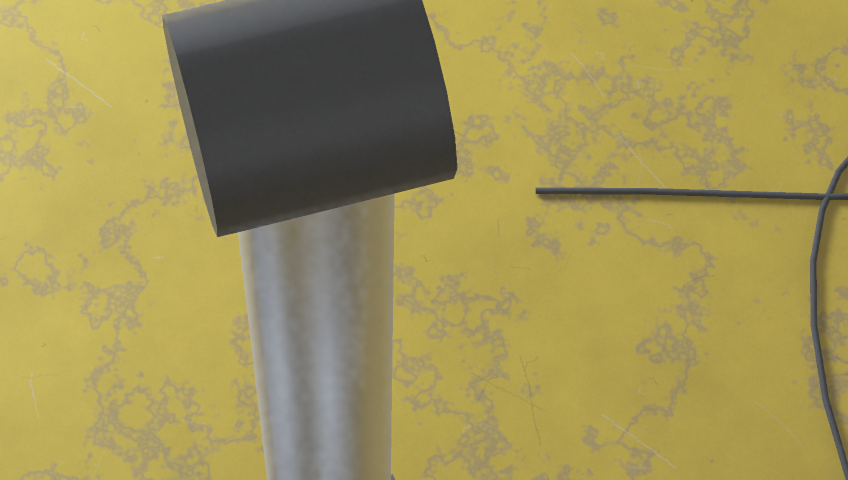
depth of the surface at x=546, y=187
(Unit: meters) 1.6m
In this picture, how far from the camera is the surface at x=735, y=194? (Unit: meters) 1.6m
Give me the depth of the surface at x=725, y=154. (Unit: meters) 1.6m
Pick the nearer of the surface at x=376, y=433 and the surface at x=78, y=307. the surface at x=376, y=433
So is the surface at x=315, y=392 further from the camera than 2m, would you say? no
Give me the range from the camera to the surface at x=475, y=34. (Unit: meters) 1.6m
